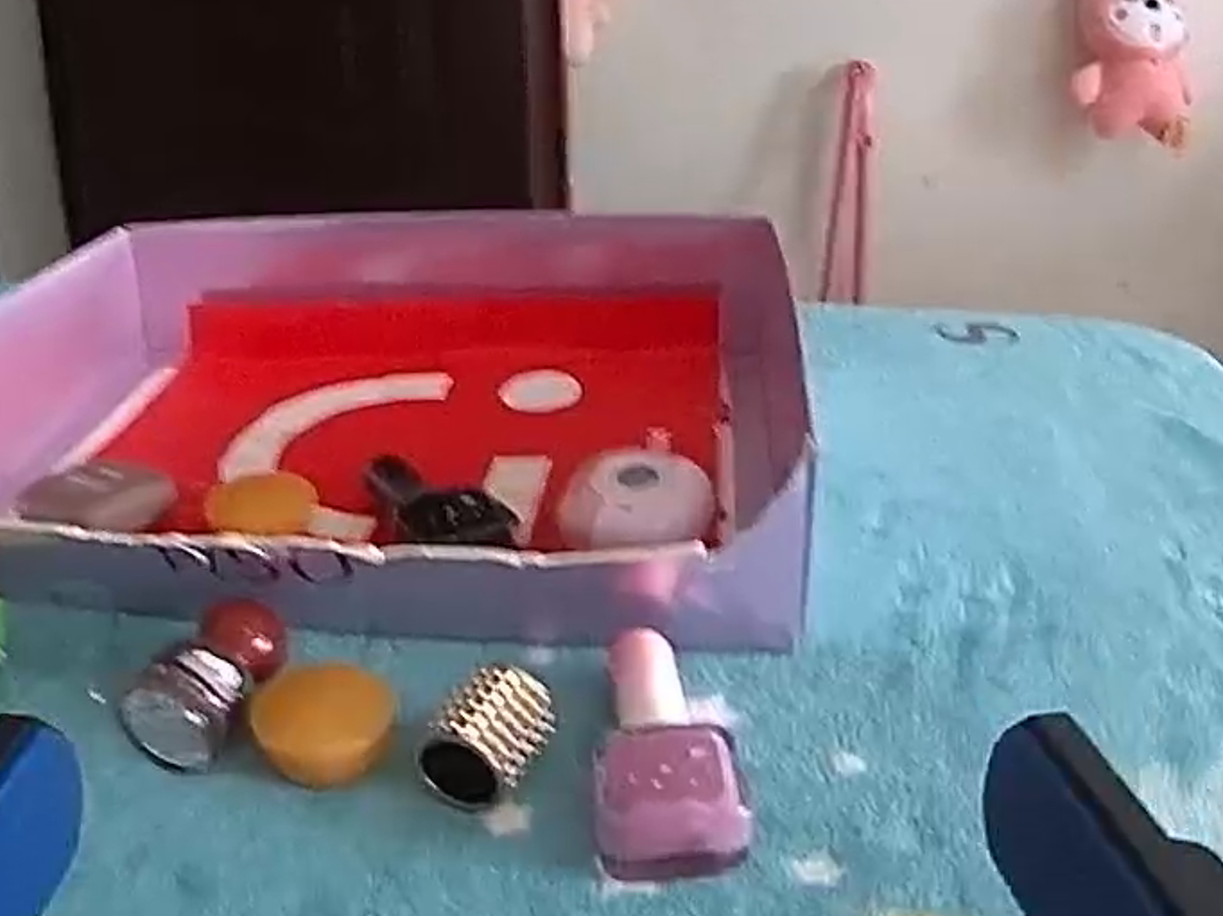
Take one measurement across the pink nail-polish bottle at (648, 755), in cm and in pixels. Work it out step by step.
Physical size ≈ 3.1 cm
Edges: (598, 755), (734, 755)
Apparent size = 734 - 598 = 136 px
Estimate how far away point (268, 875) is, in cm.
23.2
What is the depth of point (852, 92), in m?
1.272
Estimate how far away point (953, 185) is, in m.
1.317
